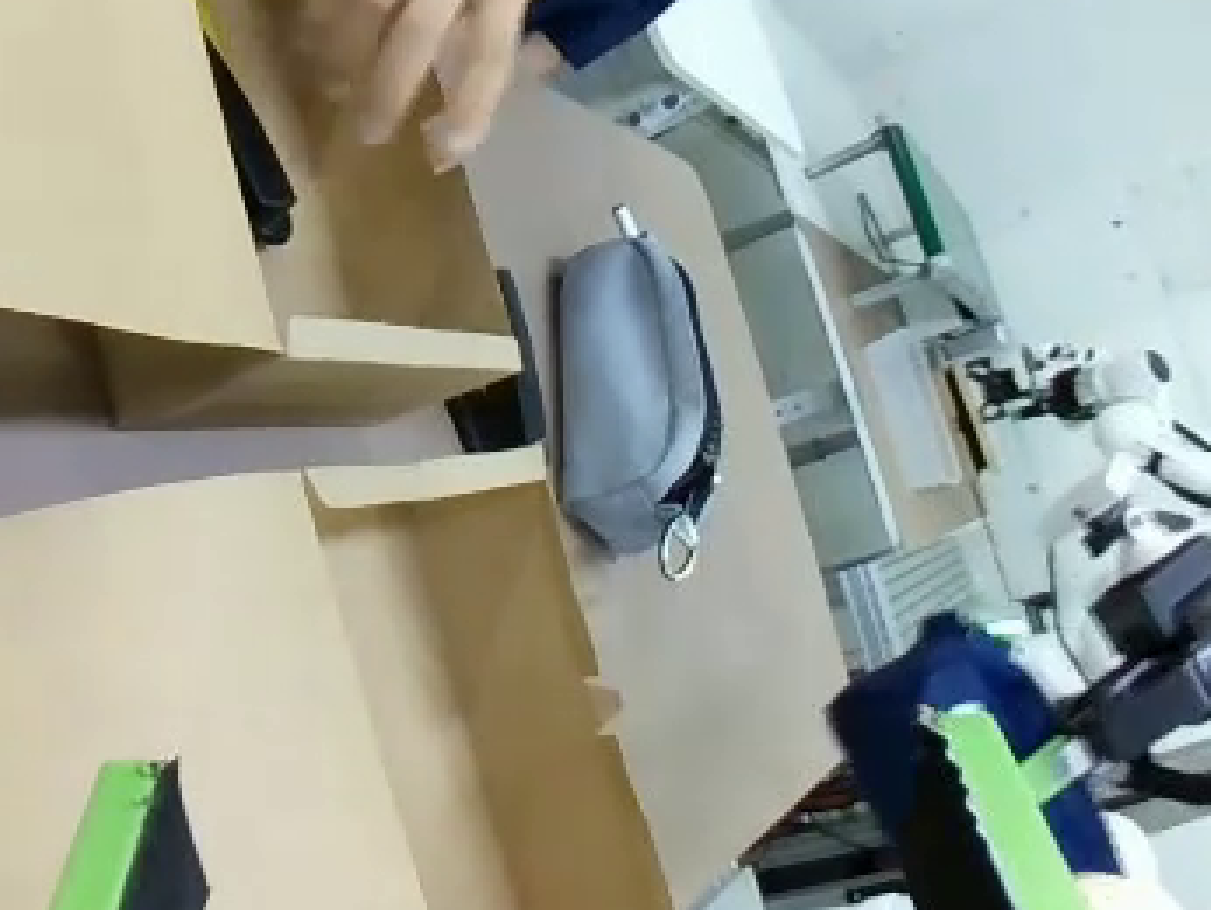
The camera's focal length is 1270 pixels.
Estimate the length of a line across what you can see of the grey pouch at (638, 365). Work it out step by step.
True size ≈ 22.2 cm
Edges: (635, 221), (642, 550)
Size in the image = √((642 − 635)² + (550 − 221)²) = 329 px
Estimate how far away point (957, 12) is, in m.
3.20
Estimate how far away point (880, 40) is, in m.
3.29
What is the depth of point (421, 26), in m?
0.53
